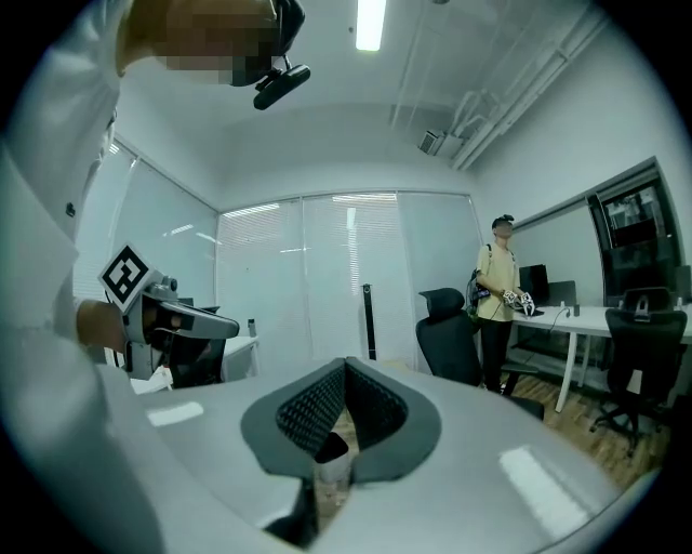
<question>In this picture, how far from the camera is the spot at pixel <354, 326>, in centimetres? Leave out the unit.</question>
<answer>171</answer>
<question>Let me check the distance from the spot at pixel <477, 171> to the spot at pixel <471, 241>. (Unit: centimetres) Leave out the unit.</question>
<answer>118</answer>
<question>Give me the range from the camera to the spot at pixel <387, 133>. (Unit: centimetres) Leave out the unit.</question>
<answer>194</answer>
<question>Can you tell how far the spot at pixel <226, 369> is from the camera, in centimetres? Leave out the unit.</question>
<answer>161</answer>
<question>what is distance of the spot at pixel <477, 171> to the camera
(Unit: centimetres) Leave out the unit.</question>
<answer>182</answer>
<question>Tell me how far into the scene the spot at pixel <471, 241> sits, measured from the camera. (Unit: centimetres) Leave out the unit.</question>
<answer>183</answer>
<question>Any idea how far the spot at pixel <354, 326> is from the spot at pixel <435, 236>, in centimetres? Leave out the unit.</question>
<answer>144</answer>
